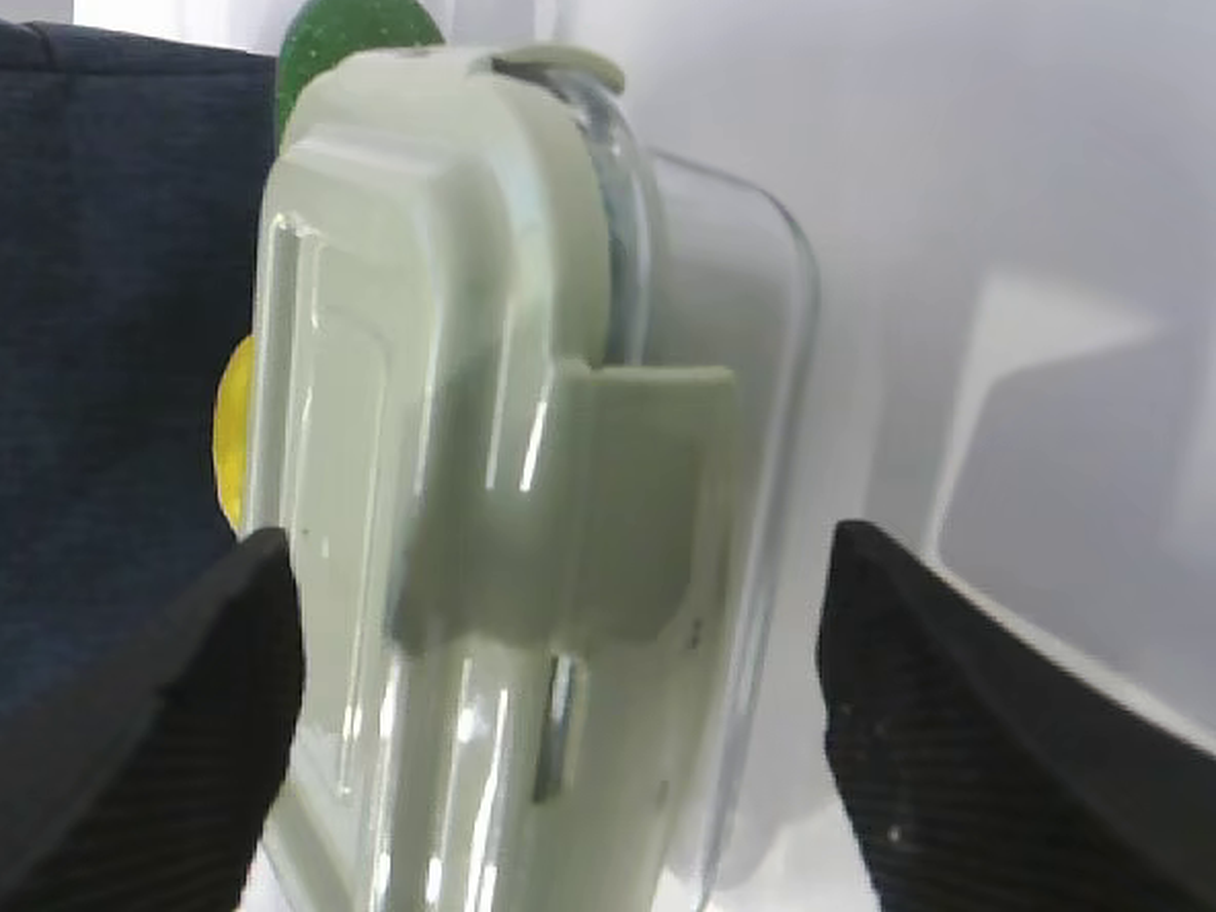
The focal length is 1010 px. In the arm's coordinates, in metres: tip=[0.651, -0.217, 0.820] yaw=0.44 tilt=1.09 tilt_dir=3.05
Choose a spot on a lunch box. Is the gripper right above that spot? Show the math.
Lunch box: pixel (520, 522)
Spot straight below the gripper: (553, 593)
Gap right in the picture ≈ 0.008 m (measured in the arm's xy plane; from this camera angle, the point appears left of the landing spot)
Gap up in the picture ≈ 0.010 m
Picture right, in the arm's axes = (cos(yaw), sin(yaw)) = (cos(0.44), sin(0.44)) = (0.905, 0.426)
Picture up, in the arm's axes = (-sin(yaw), cos(yaw)) = (-0.426, 0.905)
Move = gap right · picture right + gap up · picture up = 0.008 · (0.905, 0.426) + 0.010 · (-0.426, 0.905) = (0.003, 0.012) m
New position = tip + move = (0.651, -0.217) + (0.003, 0.012) = (0.654, -0.205) m
Distance to move = √(0.003² + 0.012²) = 0.012 m
Lined up (within 0.02 m)? 0.012 < 0.02, so yes
